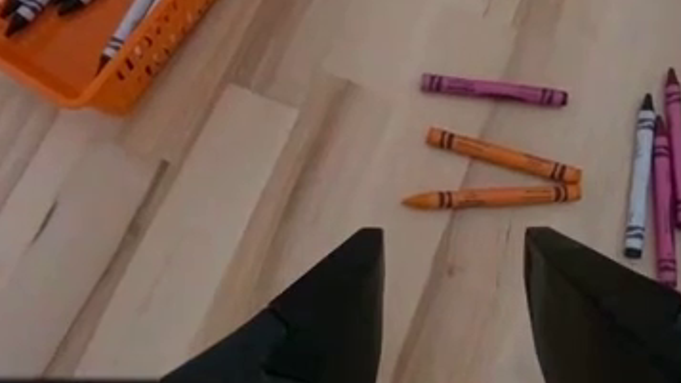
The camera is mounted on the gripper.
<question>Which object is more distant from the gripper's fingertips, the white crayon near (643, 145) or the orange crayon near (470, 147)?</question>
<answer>the white crayon</answer>
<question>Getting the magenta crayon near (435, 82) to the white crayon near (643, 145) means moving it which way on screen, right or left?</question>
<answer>right</answer>
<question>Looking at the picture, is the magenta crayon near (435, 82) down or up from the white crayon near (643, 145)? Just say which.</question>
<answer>up</answer>
